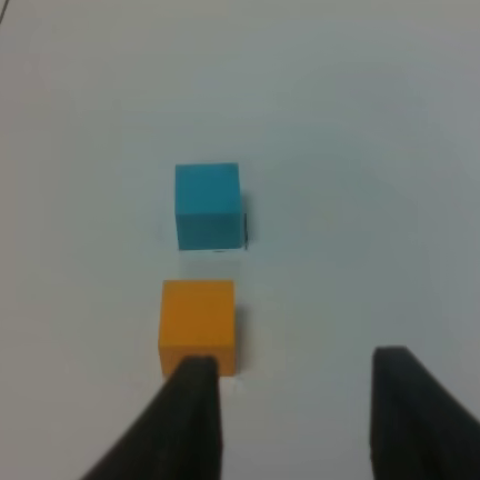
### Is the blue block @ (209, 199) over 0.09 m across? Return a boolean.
false

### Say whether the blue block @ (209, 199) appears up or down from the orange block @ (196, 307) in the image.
up

